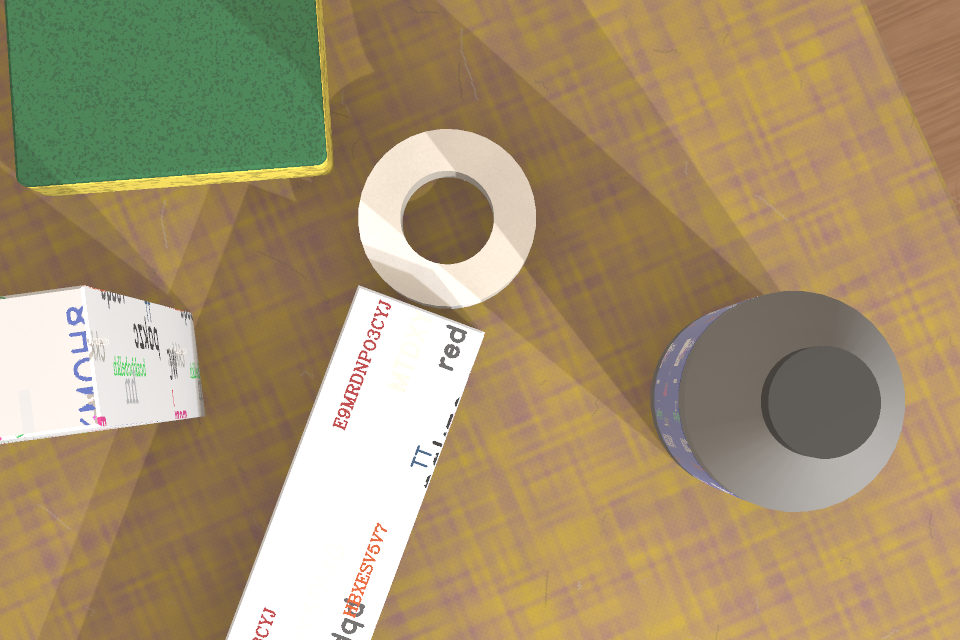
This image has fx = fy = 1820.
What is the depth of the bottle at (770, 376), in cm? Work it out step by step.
Physical size ≈ 6.3 cm
Edges: (745, 301), (814, 509)
Apparent size = √((814 - 745)² + (509 - 301)²) = 219 px
Depth = focal length · physical size / apparent size = 1820 · 6.3 / 219 = 52.4 cm
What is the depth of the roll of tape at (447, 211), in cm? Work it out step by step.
Physical size ≈ 6.1 cm
Edges: (447, 129), (447, 308)
Apparent size = 308 - 129 = 179 px
Depth = focal length · physical size / apparent size = 1820 · 6.1 / 179 = 62.0 cm
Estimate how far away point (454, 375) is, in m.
0.598
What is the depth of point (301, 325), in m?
0.637
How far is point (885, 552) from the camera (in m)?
0.634
